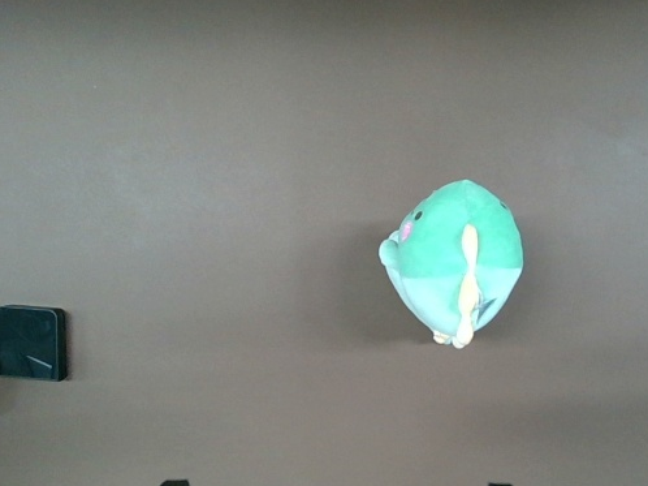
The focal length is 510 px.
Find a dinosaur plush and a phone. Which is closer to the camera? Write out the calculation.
Dinosaur plush: pixel (454, 262), depth ≈ 39.7 cm
Phone: pixel (30, 342), depth ≈ 57.2 cm
Depths: 39.7 < 57.2
Closer to the camera: dinosaur plush
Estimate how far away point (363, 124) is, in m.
0.545
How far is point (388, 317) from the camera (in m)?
0.573
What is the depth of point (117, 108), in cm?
54.8
